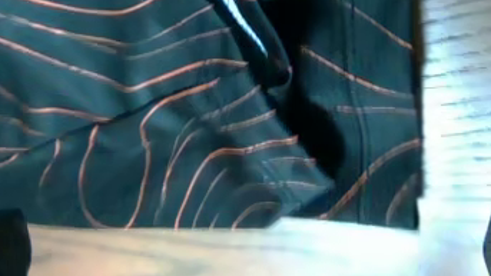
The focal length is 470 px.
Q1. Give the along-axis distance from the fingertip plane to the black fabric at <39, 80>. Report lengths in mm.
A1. Roughly 94 millimeters.

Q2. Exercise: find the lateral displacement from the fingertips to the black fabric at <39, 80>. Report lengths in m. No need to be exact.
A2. Looks like 0.09 meters left.

